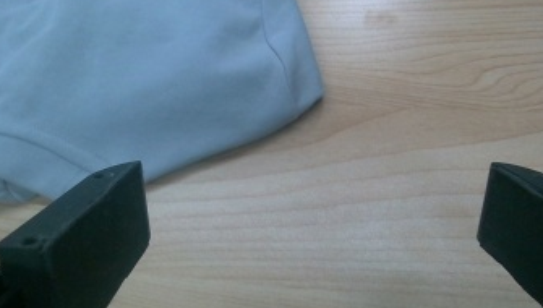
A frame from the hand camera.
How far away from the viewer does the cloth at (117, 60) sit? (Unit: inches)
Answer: 7 in.
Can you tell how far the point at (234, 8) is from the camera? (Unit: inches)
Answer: 7 in.
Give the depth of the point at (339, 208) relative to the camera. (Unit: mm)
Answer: 149 mm.
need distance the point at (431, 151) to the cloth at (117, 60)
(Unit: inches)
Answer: 6 in.
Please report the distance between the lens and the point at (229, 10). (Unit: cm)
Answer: 18 cm.
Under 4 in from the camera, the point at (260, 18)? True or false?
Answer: False.
